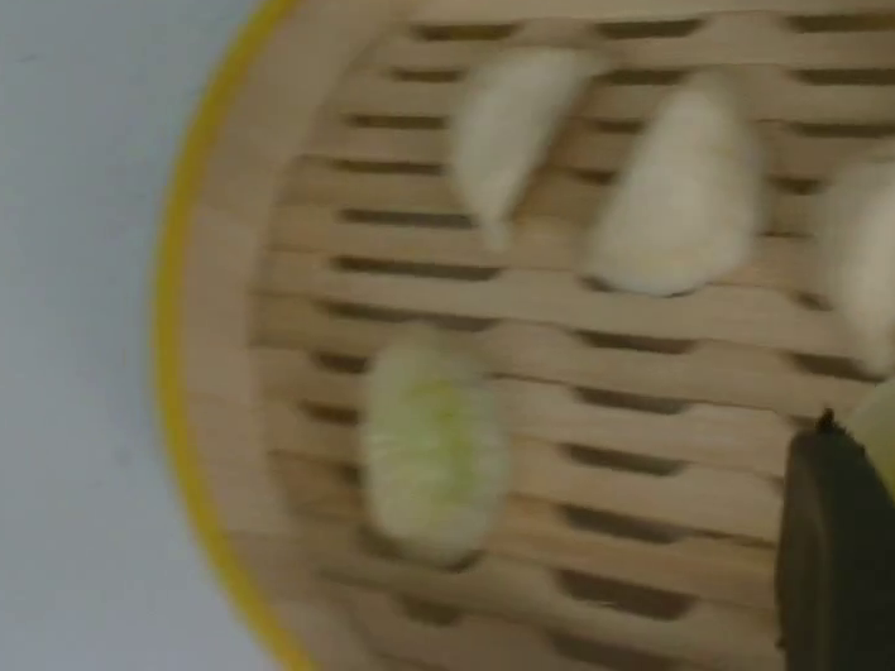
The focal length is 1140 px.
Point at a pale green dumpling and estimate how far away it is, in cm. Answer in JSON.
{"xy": [434, 422], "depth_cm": 27.9}
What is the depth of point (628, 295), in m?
0.275
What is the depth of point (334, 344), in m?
0.303
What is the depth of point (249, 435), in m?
0.299
